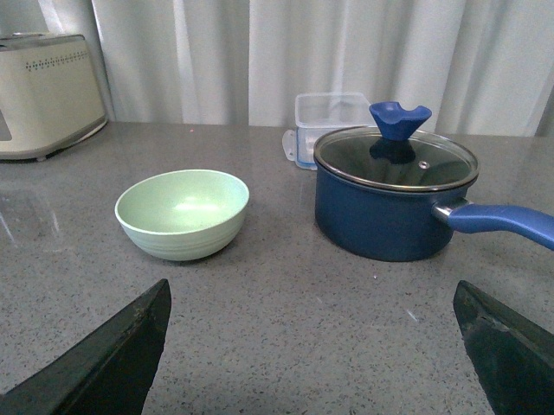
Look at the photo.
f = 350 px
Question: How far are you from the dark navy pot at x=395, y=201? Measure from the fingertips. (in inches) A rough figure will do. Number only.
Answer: 9

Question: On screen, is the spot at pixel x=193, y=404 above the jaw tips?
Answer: no

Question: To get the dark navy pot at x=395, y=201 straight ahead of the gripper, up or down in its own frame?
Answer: down

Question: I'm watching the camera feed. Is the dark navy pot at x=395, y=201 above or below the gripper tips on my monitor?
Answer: above

